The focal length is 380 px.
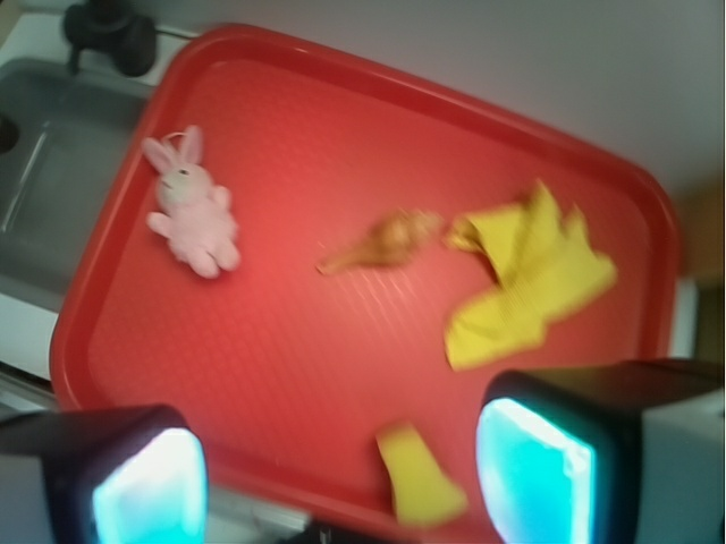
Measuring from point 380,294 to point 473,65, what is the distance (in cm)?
16.9

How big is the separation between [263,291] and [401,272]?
0.092 metres

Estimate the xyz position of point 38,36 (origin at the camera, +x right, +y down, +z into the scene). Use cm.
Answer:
(-25.0, -19.6, 26.8)

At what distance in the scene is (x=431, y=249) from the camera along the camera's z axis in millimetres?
255

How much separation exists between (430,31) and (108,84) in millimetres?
237

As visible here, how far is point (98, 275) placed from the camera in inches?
9.10

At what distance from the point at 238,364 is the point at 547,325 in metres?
0.210

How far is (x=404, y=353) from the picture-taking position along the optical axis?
24.5 centimetres

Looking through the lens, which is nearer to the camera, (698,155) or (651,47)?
(651,47)

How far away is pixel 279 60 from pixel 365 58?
2.43 inches

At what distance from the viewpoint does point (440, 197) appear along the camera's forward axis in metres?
0.261

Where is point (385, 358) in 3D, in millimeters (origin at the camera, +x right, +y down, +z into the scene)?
(26, 53, 244)

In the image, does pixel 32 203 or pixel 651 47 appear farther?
pixel 32 203

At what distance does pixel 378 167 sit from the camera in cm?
26.0

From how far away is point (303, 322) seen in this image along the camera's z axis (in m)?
0.243

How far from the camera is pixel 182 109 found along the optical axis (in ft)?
0.839

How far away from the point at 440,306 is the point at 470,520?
140mm

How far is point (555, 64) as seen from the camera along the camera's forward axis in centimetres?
23.1

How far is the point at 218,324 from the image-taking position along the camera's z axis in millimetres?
239

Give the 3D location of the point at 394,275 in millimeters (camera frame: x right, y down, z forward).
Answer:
(33, -1, 251)
